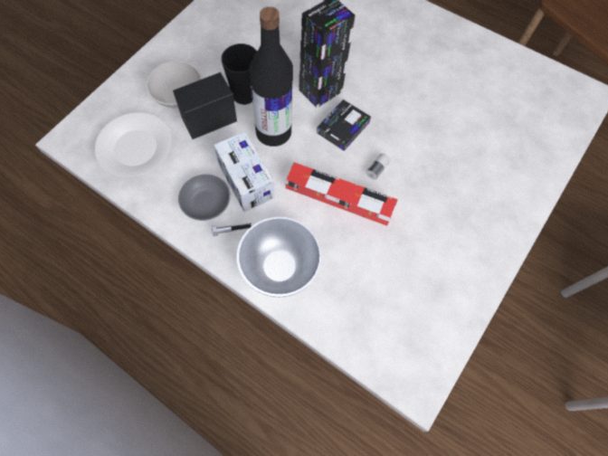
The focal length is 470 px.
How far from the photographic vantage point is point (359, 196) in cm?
88.6

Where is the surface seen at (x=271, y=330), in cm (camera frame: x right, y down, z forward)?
(-11.1, 35.4, 161.8)

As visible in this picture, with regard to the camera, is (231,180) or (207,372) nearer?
(231,180)

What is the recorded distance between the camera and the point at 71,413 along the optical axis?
66.1 cm

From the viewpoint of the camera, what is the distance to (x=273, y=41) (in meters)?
0.74

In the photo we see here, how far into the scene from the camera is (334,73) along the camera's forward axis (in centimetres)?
94.8

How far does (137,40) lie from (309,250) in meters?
1.75

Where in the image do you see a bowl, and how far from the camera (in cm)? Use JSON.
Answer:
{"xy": [279, 257], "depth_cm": 86.6}

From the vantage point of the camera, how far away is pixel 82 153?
946 mm

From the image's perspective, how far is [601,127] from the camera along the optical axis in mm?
2011

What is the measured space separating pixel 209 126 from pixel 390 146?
37.4 cm

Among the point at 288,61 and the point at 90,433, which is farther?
the point at 288,61

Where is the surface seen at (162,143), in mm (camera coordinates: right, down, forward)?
(-291, -174, 949)

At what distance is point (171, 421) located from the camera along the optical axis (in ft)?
4.28

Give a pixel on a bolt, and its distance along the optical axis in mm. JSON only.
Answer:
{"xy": [229, 229], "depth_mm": 874}

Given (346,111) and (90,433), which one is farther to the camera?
(346,111)

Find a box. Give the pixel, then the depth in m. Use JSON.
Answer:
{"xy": [343, 125], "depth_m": 0.966}

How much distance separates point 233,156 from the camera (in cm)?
87.3

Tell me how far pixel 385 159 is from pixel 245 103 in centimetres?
32.3

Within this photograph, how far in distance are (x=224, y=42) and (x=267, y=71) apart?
361mm
